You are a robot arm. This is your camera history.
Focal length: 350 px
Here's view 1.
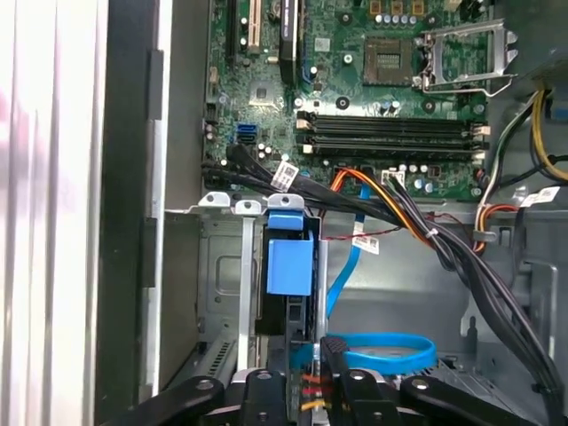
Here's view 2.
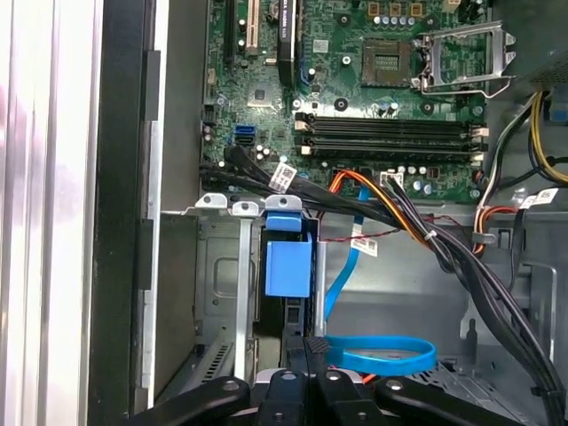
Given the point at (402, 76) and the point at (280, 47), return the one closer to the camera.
point at (280, 47)
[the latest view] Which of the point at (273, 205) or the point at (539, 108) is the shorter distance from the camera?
point at (273, 205)
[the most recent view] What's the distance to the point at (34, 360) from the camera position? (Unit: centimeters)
33.2
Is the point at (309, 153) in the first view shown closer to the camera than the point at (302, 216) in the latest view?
No.
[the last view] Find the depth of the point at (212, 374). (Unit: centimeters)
24.5
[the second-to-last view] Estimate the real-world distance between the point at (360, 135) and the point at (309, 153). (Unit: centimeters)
4.5
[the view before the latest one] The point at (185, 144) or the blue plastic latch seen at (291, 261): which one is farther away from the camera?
point at (185, 144)
